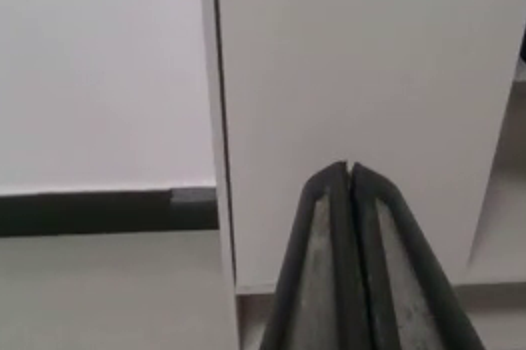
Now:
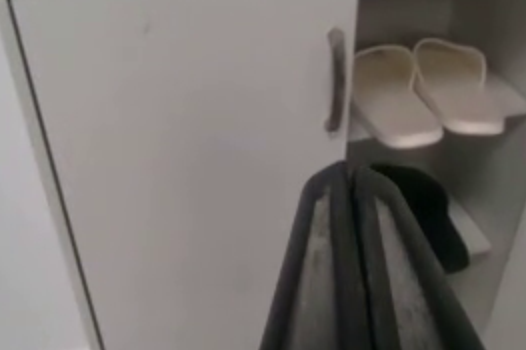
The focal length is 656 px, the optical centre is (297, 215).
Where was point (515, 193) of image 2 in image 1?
out of view
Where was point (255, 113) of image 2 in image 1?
out of view
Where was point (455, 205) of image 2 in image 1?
out of view
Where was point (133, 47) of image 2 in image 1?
out of view
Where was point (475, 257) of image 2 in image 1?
out of view
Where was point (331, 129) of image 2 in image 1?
out of view
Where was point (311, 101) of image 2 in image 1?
out of view
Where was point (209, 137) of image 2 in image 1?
out of view
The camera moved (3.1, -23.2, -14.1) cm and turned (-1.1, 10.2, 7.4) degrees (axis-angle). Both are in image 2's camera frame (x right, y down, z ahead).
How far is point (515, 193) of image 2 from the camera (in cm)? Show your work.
Match in image 1: out of view, so can't triangulate
Depth by eye: about 72.6 cm
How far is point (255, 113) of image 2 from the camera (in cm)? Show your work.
Match in image 1: out of view, so can't triangulate
Depth by eye: about 49.2 cm
